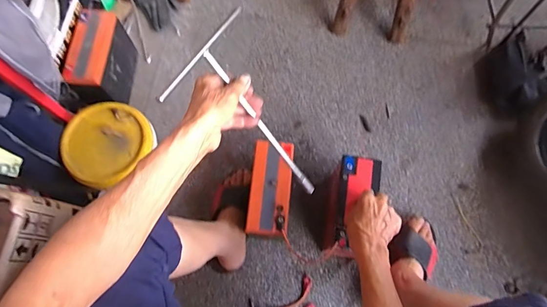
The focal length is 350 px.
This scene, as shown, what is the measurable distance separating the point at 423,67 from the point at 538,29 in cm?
38.8

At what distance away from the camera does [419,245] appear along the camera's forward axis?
0.76 meters

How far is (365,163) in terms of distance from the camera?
2.265 ft

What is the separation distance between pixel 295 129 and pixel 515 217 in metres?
0.58

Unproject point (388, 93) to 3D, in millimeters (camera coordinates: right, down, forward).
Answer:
(302, -158, 929)

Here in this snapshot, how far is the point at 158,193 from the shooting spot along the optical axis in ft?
1.22

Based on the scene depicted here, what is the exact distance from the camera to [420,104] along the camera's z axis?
3.030ft

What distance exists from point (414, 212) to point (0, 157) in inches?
32.82

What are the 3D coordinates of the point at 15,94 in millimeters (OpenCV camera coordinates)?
(-449, -102, 616)

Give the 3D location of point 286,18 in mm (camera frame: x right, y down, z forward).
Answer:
(38, -382, 996)

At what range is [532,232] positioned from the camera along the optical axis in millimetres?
885

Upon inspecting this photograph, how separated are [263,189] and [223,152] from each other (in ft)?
0.81

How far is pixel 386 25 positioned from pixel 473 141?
0.39m

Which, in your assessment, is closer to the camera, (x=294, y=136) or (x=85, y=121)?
(x=85, y=121)

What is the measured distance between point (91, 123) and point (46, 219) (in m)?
0.36

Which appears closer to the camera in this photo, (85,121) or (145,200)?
(145,200)

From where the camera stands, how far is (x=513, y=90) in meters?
0.88

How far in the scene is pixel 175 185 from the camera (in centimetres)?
38.6

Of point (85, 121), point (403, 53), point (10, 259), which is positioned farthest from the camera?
point (403, 53)

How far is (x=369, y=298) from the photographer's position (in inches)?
18.58

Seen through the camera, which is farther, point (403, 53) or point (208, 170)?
point (403, 53)

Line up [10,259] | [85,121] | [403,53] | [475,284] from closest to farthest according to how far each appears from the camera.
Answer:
[10,259]
[85,121]
[475,284]
[403,53]

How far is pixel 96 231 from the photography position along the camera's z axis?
1.087 ft
